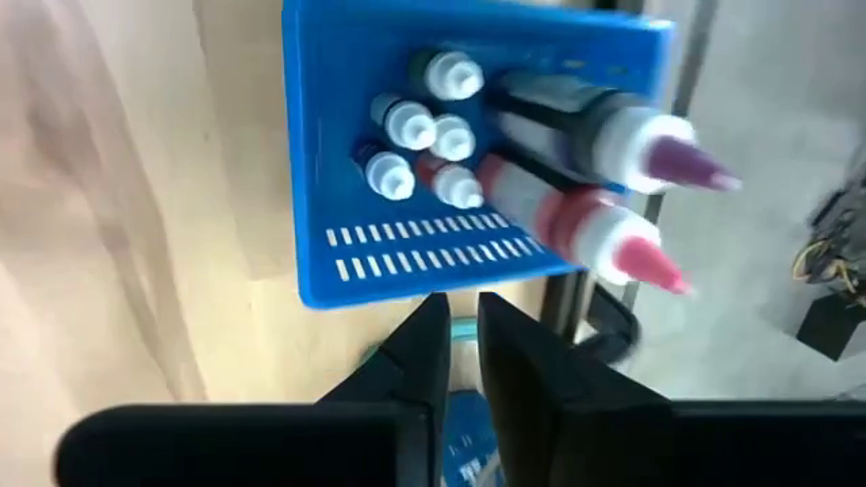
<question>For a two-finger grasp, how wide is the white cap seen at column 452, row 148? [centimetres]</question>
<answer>1.5 cm</answer>
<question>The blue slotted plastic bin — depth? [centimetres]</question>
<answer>20.6 cm</answer>
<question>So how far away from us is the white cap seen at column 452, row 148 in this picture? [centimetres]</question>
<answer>17.7 cm</answer>
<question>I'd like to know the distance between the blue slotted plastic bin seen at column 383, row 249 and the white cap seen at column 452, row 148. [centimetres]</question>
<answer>5.9 cm</answer>
